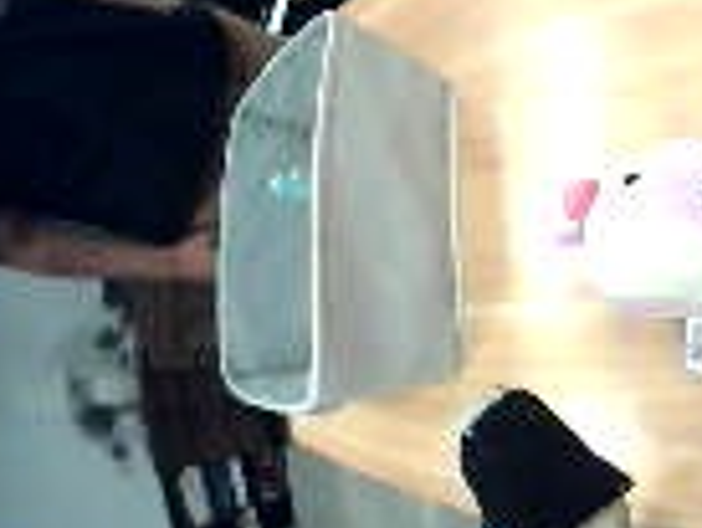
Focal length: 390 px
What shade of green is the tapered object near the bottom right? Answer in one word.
Black

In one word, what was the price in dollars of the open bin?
Unknown

Compute the depth of the grey translucent container near (345, 202) in camera coordinates. Use a full sentence.
The depth at the grey translucent container near (345, 202) is 30.1 cm.

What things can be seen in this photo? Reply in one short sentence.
A grey open bin, a black tapered object, a white and pink object and a person in dark clothing are around a wooden surface.

